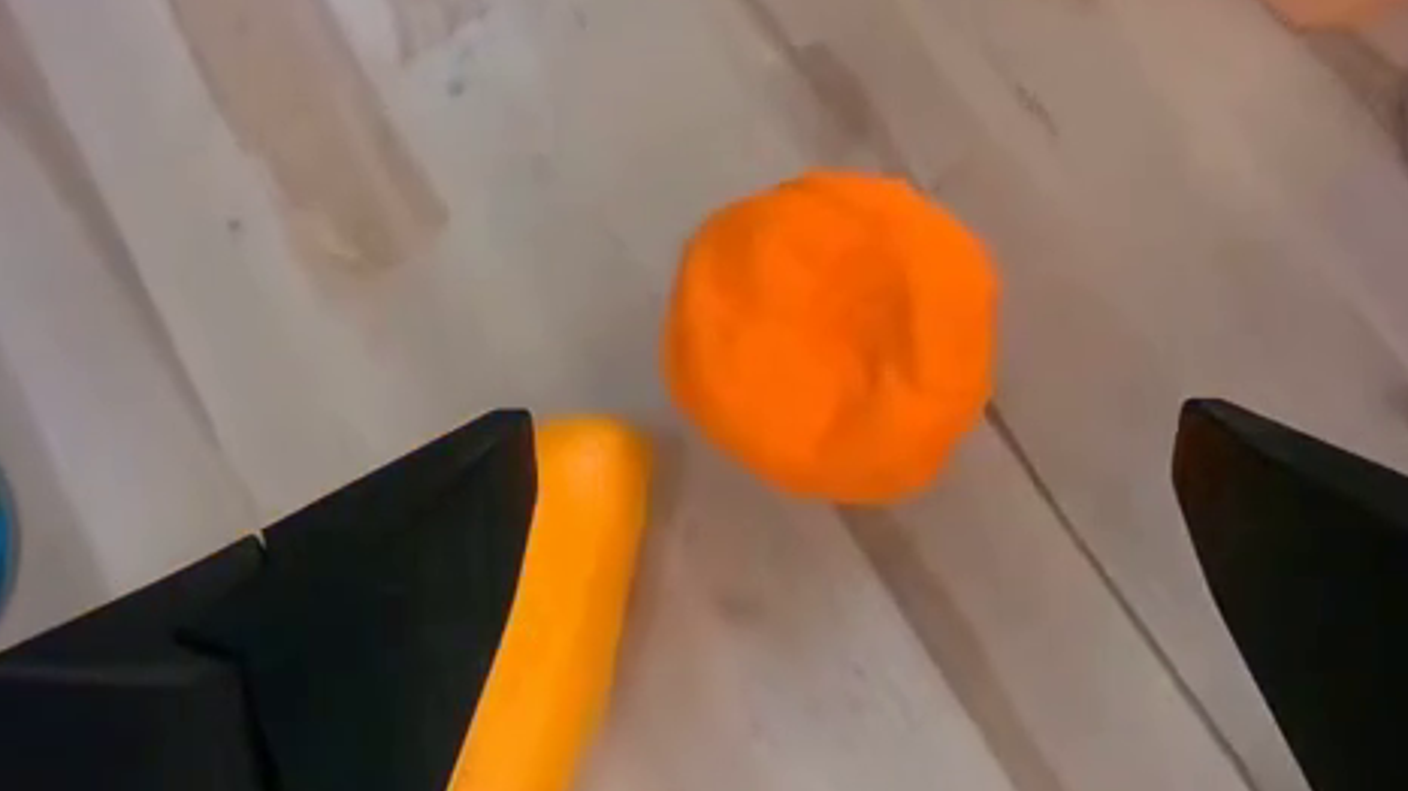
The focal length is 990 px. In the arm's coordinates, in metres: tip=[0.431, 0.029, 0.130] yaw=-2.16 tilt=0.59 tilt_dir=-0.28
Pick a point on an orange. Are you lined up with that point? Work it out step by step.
Orange: pixel (835, 297)
Where the gripper would land: (929, 473)
Error right in the picture ~ -0.018 m
Error up in the picture ~ 0.034 m
Picture right, in the arm's axes = (cos(yaw), sin(yaw)) = (cos(-2.16), sin(-2.16)) = (-0.556, -0.831)
Picture up, in the arm's axes = (-sin(yaw), cos(yaw)) = (0.831, -0.556)
Move = error right * picture right + error up * picture up = -0.018 * (-0.556, -0.831) + 0.034 * (0.831, -0.556) = (0.038, -0.004) m
Goal = tip + move = (0.431, 0.029) + (0.038, -0.004) = (0.469, 0.025) m
Length of the move = sqrt(0.038**2 + (-0.004)**2) = 0.038 m
Lined up (within 0.02 m)? 0.038 >= 0.02, so no
